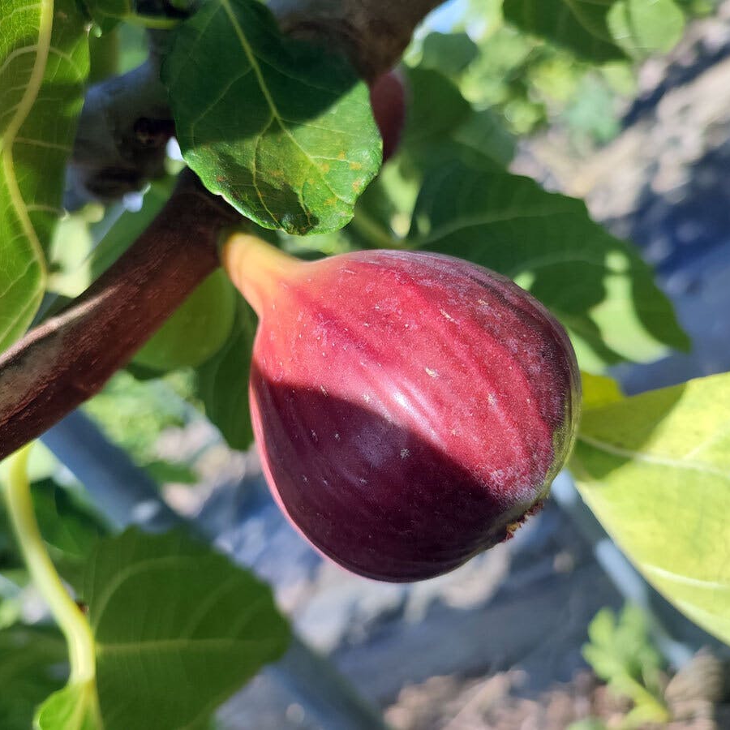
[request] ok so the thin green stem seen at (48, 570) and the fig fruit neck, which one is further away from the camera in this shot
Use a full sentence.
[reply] Of the two, the thin green stem seen at (48, 570) and the fig fruit neck, the farther is the thin green stem.
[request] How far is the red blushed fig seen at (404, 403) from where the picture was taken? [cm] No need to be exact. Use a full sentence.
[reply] From where the picture was taken, the red blushed fig seen at (404, 403) is about 16 cm away.
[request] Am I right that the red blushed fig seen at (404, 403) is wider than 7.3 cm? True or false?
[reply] false
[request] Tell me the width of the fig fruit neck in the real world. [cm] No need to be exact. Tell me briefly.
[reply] The fig fruit neck is approximately 1 cm in width.
